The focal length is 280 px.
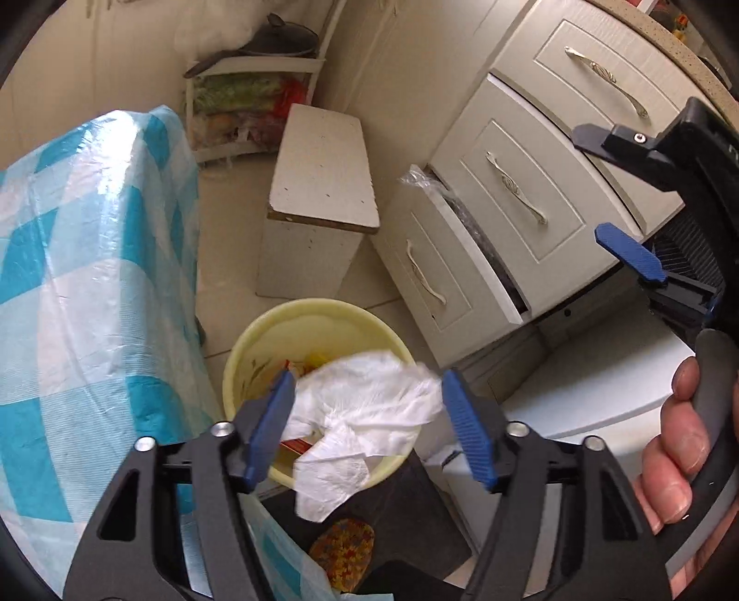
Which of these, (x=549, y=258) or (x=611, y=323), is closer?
(x=549, y=258)

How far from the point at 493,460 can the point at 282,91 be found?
874 mm

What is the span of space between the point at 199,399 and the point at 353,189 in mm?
380

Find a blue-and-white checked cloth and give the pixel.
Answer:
(93,278)

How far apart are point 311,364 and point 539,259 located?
0.387 m

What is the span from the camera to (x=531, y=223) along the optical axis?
350 millimetres

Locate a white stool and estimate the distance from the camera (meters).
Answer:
[319, 199], 0.401 meters

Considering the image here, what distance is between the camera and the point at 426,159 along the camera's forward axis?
486 millimetres

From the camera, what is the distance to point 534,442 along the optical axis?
0.065 metres

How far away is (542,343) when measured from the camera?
33.55 inches

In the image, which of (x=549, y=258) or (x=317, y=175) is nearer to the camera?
(x=549, y=258)

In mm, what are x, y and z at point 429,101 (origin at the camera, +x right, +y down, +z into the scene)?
(116, -372, 427)

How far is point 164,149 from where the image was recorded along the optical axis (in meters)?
0.178

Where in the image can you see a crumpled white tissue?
(365,416)

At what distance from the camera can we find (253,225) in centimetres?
65.1

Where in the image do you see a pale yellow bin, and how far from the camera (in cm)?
[259,338], 30.7 cm

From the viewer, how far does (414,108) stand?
1.521 ft

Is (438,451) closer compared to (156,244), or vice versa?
(156,244)

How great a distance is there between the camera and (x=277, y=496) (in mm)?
399

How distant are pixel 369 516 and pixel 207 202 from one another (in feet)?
2.688

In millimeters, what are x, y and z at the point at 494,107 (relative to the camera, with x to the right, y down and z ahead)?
(194, -296, 330)
